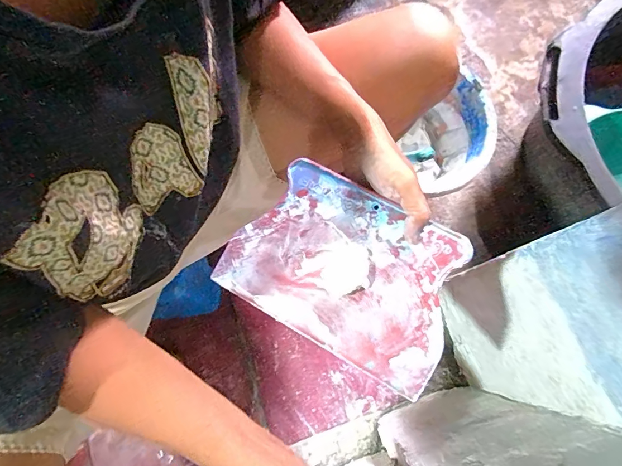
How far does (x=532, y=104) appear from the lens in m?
0.811

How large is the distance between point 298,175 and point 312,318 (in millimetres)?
131

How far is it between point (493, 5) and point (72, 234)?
1.012 m

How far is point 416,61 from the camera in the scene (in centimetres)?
41.1

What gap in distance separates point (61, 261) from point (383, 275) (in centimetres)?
24.0

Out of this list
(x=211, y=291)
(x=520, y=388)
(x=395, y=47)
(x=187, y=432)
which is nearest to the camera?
(x=187, y=432)

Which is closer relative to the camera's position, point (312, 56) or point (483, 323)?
point (312, 56)

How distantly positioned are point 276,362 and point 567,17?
976 mm

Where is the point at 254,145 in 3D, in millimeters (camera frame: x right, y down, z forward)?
(-64, -100, 450)

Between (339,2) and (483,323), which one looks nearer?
(483,323)

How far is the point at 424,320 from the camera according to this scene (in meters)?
0.333

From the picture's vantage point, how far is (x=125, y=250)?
0.981 ft

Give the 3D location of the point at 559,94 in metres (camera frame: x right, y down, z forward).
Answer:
(0.368, -0.205, 0.583)

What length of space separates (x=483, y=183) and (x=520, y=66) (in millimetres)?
290

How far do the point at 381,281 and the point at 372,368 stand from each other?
2.96 inches

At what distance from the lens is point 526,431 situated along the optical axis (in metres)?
0.415

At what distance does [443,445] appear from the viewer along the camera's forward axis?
0.455 meters

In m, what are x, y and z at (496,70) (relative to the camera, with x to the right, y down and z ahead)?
(0.402, -0.353, 0.854)

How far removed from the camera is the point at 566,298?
35.1 cm

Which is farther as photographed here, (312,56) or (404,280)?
(312,56)

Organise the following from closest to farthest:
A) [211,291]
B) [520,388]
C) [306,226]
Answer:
[306,226]
[520,388]
[211,291]

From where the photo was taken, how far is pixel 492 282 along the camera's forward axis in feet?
1.615

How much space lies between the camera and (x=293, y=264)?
14.19 inches
